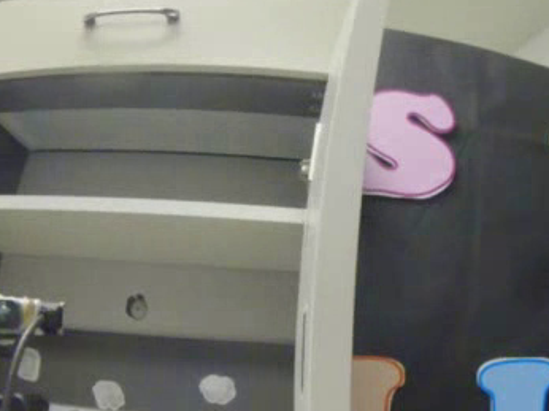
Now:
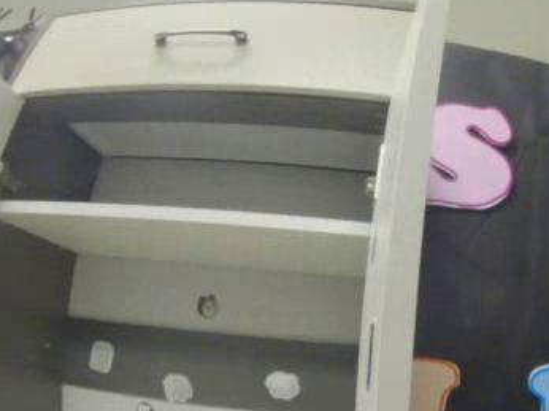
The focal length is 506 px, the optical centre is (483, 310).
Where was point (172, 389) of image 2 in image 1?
[103, 397]
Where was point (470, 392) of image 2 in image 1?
[416, 390]
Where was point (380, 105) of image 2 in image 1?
[316, 84]
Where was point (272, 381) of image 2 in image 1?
[206, 385]
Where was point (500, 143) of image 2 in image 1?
[442, 131]
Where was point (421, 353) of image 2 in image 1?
[362, 348]
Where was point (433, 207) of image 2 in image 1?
[372, 195]
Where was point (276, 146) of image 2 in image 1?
[207, 133]
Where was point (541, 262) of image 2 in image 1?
[485, 253]
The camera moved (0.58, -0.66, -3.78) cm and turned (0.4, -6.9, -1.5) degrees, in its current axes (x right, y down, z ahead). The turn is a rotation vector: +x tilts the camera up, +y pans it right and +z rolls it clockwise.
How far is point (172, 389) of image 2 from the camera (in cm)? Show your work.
In image 1: (103, 397)
Lens distortion: too large to triangulate
Estimated depth ≈ 65.3 cm
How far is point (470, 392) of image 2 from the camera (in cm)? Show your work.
In image 1: (416, 390)
Lens distortion: too large to triangulate
Estimated depth ≈ 84.6 cm
